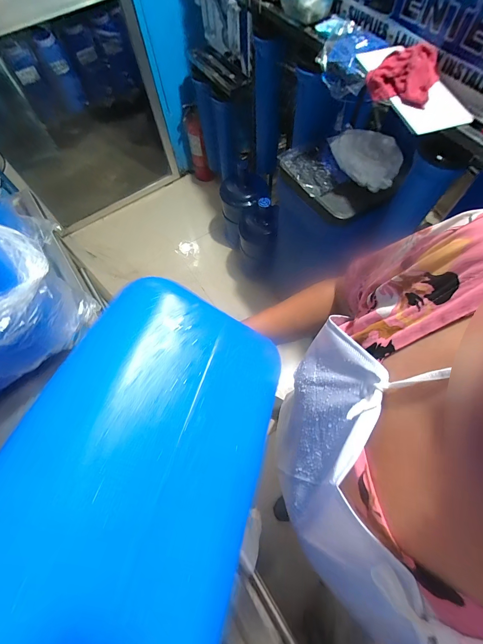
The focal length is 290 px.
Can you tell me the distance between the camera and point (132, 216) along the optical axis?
1950mm

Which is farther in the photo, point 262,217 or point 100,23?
point 100,23

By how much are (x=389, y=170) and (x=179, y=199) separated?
4.440 feet

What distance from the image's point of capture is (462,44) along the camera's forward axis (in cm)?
65.7

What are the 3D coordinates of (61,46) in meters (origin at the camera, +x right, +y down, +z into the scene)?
(-1.128, -1.721, 1.811)

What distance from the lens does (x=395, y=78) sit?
66.2 cm

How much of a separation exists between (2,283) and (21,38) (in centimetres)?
228.3

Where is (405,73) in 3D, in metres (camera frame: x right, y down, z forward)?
(0.368, -0.558, 0.651)

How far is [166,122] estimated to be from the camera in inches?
65.06

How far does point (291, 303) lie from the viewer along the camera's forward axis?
0.478m

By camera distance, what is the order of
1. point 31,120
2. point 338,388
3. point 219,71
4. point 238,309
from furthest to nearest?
point 31,120 → point 238,309 → point 219,71 → point 338,388

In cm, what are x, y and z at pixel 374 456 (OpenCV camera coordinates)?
(10.3, 10.4, 22.5)

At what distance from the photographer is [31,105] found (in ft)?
6.609

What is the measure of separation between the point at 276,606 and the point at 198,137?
2.023 m

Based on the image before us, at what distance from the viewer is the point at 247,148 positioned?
1760 millimetres

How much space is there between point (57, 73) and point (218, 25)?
1.416 m

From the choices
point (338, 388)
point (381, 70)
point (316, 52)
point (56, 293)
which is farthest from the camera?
point (316, 52)

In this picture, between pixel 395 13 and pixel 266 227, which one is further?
pixel 266 227

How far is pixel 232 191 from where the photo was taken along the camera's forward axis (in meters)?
1.448

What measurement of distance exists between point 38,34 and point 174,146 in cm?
101.7

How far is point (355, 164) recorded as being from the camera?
3.141 feet

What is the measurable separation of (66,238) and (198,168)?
96.8cm

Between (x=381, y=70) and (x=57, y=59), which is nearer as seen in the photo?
(x=381, y=70)
